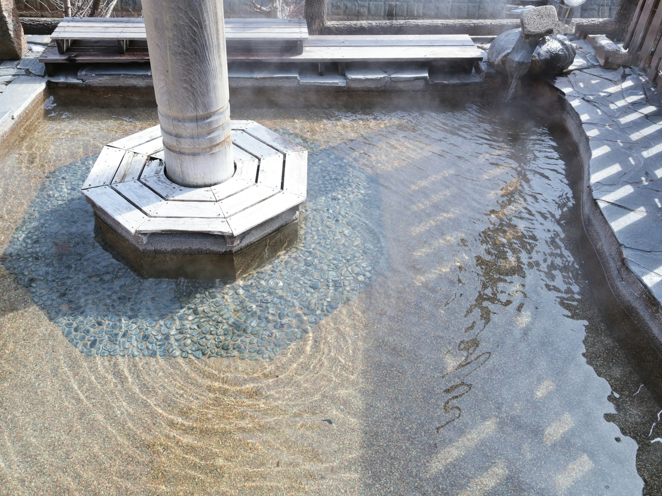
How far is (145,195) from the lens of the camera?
11.1 ft

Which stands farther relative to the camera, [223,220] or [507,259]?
[507,259]

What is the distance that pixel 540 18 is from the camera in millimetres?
5702

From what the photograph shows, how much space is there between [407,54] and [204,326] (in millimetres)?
4577

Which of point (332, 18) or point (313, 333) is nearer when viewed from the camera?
point (313, 333)

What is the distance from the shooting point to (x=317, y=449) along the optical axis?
8.31 ft

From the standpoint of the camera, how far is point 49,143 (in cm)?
486

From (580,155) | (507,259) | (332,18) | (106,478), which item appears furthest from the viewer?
(332,18)

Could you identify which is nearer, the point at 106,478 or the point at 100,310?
the point at 106,478

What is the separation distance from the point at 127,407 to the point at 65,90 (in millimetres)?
4677

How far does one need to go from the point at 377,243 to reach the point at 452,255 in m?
0.61

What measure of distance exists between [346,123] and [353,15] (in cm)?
466

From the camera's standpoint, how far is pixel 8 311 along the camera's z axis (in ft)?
10.3

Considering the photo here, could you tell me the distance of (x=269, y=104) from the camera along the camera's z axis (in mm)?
5914

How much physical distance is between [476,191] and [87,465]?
12.5 feet

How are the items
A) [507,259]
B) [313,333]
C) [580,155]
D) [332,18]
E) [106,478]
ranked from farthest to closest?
1. [332,18]
2. [580,155]
3. [507,259]
4. [313,333]
5. [106,478]

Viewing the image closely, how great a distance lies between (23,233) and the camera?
12.2ft

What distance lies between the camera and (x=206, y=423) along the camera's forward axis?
8.56 feet

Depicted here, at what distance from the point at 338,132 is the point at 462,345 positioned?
3.09 meters

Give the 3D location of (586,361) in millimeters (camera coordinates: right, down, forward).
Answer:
(1672, 744, 3127)

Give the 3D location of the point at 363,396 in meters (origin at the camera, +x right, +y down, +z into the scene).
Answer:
(0.20, 0.89, 2.82)

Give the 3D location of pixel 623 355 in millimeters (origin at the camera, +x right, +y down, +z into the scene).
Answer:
(1939, 718, 3181)

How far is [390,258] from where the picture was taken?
12.4 feet
